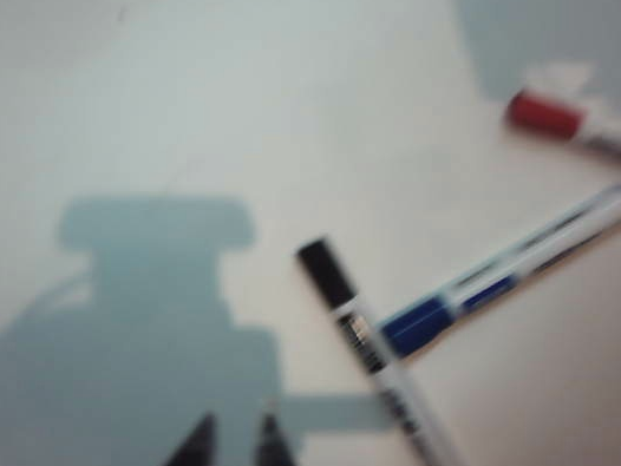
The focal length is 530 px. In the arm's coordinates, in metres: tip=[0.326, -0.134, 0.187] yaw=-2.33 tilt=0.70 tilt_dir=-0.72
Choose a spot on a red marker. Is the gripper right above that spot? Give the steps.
Red marker: at (534, 112)
Where the gripper would land: (278, 368)
Error right in the picture ~ 0.120 m
Error up in the picture ~ 0.123 m
Picture right, in the arm's axes = (cos(yaw), sin(yaw)) = (cos(-2.33), sin(-2.33)) = (-0.688, -0.725)
Picture up, in the arm's axes = (-sin(yaw), cos(yaw)) = (0.725, -0.688)
Move = error right * picture right + error up * picture up = 0.120 * (-0.688, -0.725) + 0.123 * (0.725, -0.688) = (0.007, -0.172) m
New position = tip + move = (0.326, -0.134) + (0.007, -0.172) = (0.333, -0.306) m
Length of the move = sqrt(0.007**2 + (-0.172)**2) = 0.172 m
Lined up (within 0.02 m)? 0.172 >= 0.02, so no
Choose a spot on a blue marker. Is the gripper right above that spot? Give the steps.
Blue marker: at (491, 279)
Where the gripper would land: (278, 368)
Error right in the picture ~ 0.094 m
Error up in the picture ~ 0.043 m
Picture right, in the arm's axes = (cos(yaw), sin(yaw)) = (cos(-2.33), sin(-2.33)) = (-0.688, -0.725)
Picture up, in the arm's axes = (-sin(yaw), cos(yaw)) = (0.725, -0.688)
Move = error right * picture right + error up * picture up = 0.094 * (-0.688, -0.725) + 0.043 * (0.725, -0.688) = (-0.033, -0.098) m
New position = tip + move = (0.326, -0.134) + (-0.033, -0.098) = (0.293, -0.232) m
Length of the move = sqrt((-0.033)**2 + (-0.098)**2) = 0.103 m
Lined up (within 0.02 m)? 0.103 >= 0.02, so no
